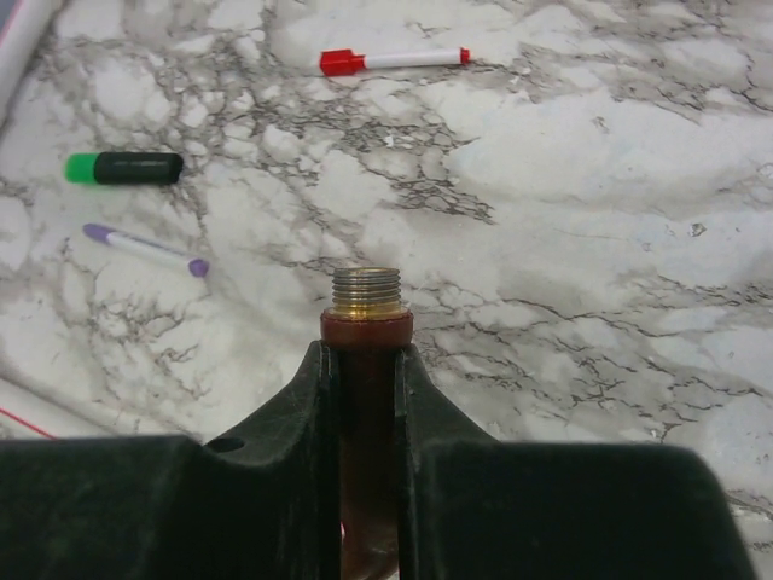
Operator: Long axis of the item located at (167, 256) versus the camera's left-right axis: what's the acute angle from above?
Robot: Approx. 21 deg
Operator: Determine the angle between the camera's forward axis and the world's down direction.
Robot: Approx. 24 deg
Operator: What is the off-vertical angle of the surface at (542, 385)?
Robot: Approx. 90 deg
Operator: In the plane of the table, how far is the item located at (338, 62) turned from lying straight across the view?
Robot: Approx. 9 deg
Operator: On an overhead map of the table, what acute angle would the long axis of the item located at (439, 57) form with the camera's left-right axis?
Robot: Approx. 12 deg
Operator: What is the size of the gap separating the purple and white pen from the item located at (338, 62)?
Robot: Approx. 15.5 centimetres
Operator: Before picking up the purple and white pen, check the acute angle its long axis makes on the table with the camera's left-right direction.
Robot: Approx. 22 deg
